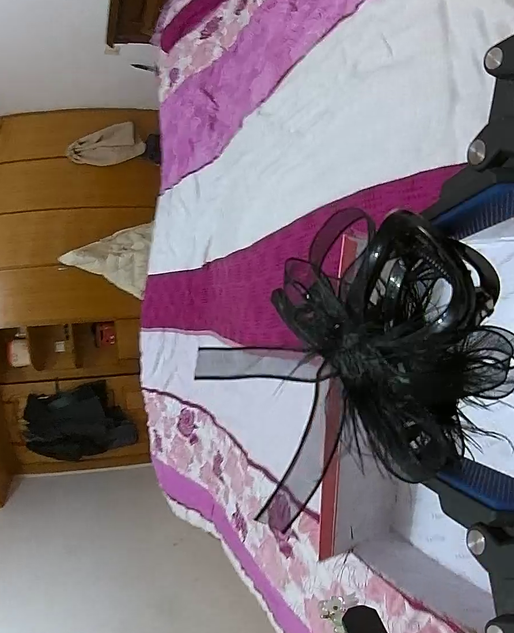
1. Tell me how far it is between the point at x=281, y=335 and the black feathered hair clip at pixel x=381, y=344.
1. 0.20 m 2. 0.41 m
2.
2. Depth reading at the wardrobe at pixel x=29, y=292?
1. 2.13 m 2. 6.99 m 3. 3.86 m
1.
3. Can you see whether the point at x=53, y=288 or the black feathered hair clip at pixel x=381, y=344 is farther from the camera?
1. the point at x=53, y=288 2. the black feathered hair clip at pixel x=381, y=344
1.
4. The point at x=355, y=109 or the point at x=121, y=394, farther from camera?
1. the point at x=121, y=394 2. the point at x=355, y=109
1.
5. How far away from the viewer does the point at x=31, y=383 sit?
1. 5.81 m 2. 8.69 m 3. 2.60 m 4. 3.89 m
3.
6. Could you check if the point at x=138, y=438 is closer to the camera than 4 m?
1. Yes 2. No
1.
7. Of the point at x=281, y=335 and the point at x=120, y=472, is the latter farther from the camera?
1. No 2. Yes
2.
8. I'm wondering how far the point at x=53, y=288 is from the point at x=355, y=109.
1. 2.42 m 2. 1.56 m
1.
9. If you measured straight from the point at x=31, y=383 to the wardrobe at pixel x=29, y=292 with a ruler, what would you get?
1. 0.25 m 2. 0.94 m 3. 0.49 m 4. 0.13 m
2.
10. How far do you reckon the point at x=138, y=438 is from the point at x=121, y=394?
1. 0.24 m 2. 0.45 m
2.
